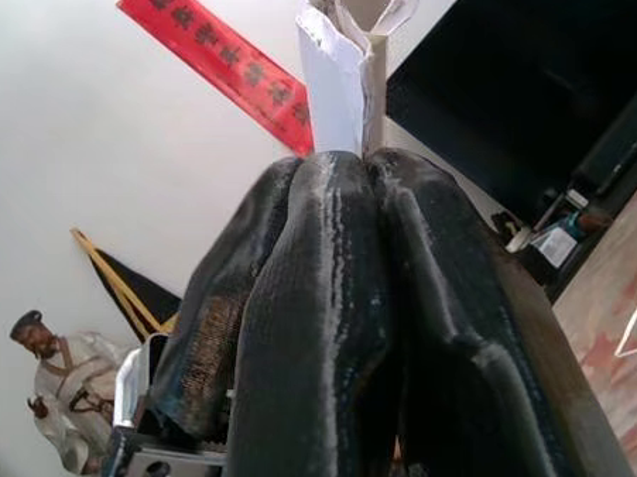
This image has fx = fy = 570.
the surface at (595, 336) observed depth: 65.4 centimetres
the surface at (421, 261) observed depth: 6.6 centimetres
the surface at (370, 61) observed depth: 9.5 centimetres
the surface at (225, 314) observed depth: 8.0 centimetres
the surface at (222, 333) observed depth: 8.2 centimetres
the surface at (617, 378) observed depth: 51.3 centimetres
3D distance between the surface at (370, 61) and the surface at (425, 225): 3.9 centimetres
